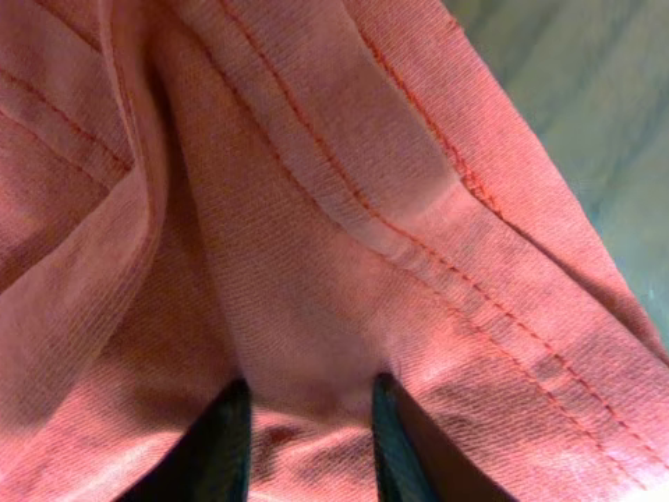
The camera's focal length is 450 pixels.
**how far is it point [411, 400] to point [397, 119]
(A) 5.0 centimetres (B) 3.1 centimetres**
A

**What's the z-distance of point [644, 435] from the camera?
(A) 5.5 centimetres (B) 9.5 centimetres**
B

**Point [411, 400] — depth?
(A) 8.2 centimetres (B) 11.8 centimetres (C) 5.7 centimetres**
A

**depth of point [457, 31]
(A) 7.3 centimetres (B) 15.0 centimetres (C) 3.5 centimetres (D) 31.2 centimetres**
A

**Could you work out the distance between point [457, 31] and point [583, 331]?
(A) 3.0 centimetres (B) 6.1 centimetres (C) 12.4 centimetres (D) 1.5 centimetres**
B

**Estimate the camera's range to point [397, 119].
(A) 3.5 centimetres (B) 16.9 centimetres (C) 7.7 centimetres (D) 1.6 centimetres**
C

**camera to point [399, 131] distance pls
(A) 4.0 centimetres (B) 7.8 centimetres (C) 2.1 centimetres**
B

